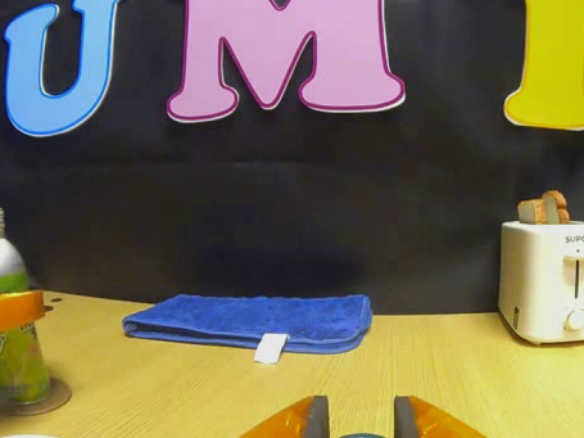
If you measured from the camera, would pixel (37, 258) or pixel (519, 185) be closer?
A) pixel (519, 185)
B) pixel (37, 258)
A
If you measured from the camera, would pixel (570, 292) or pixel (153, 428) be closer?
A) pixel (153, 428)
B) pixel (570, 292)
A
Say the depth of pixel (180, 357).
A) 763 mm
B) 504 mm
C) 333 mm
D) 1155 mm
B
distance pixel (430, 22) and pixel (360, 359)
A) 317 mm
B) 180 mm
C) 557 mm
C
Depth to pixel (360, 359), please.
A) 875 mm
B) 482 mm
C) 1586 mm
B
